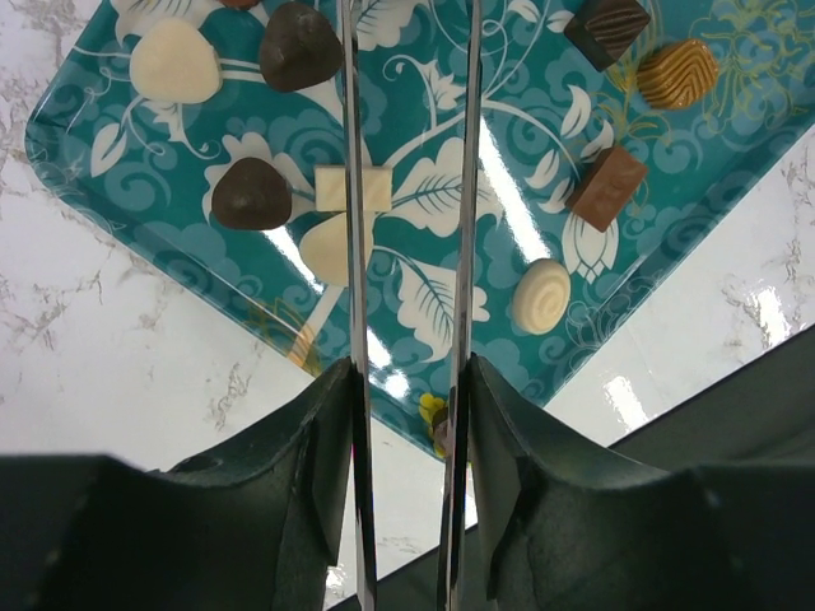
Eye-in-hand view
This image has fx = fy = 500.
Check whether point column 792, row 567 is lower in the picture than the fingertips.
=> Yes.
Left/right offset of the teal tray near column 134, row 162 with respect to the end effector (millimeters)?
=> Left by 123 mm.
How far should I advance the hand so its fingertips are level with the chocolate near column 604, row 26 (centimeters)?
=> About 14.7 cm.
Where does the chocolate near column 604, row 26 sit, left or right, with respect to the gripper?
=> Right.
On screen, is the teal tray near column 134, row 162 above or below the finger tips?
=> Above.
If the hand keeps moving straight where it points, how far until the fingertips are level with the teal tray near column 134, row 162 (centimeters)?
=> About 10.9 cm.
